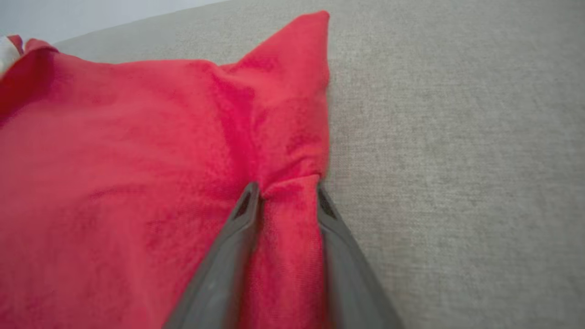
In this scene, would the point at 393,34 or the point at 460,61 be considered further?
the point at 393,34

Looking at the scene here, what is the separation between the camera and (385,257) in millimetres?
83

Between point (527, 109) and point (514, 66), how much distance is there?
0.104 feet

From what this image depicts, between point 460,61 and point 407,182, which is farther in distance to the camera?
point 460,61

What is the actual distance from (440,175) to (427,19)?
123mm

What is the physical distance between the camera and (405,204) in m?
0.090

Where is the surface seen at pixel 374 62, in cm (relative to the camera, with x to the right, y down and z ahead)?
(4.8, -7.1, 13.2)

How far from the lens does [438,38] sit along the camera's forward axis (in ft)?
0.440

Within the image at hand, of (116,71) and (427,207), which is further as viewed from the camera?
(116,71)

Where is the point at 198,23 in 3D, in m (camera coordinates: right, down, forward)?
(-0.094, -0.156, 0.217)

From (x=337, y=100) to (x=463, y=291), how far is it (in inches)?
3.96

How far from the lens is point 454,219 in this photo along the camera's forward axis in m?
0.084

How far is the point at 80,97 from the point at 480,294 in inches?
8.77

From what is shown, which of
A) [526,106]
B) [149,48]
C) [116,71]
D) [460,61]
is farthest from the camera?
[149,48]

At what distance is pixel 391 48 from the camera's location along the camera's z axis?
0.137m

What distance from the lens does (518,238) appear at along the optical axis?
0.077 meters

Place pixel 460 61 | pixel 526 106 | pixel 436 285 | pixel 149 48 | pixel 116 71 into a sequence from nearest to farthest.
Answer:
pixel 436 285
pixel 526 106
pixel 460 61
pixel 116 71
pixel 149 48

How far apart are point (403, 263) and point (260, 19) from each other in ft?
0.712

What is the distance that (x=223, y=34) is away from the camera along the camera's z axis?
191 millimetres

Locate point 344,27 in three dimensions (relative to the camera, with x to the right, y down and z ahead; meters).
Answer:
(0.037, -0.110, 0.159)

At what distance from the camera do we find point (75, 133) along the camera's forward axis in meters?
0.122

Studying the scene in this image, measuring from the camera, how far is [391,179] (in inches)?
3.77

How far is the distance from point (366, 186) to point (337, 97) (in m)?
0.056
